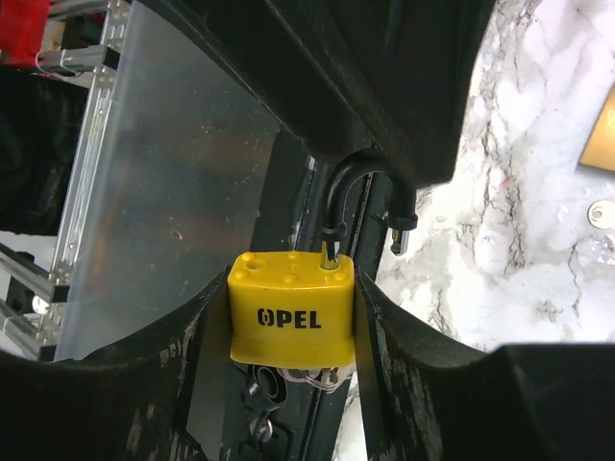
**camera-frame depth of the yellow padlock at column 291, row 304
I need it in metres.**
Its depth is about 0.124 metres.

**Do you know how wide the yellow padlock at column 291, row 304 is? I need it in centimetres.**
4.1 centimetres

